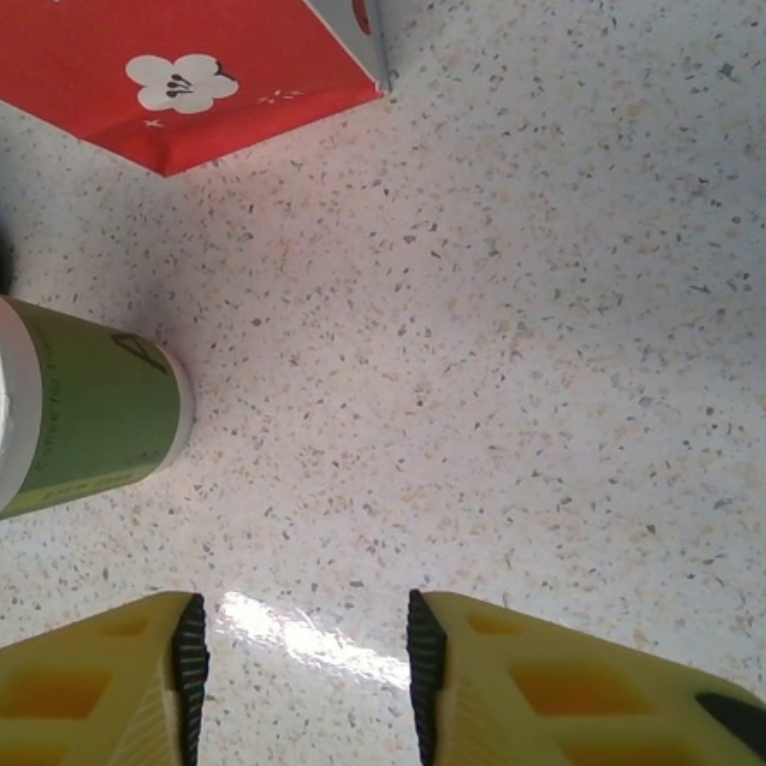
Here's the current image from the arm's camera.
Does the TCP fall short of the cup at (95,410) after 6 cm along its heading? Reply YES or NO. YES
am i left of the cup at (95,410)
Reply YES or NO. NO
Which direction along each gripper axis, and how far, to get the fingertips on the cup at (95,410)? left 6.9 cm, down 4.0 cm, forward 13.0 cm
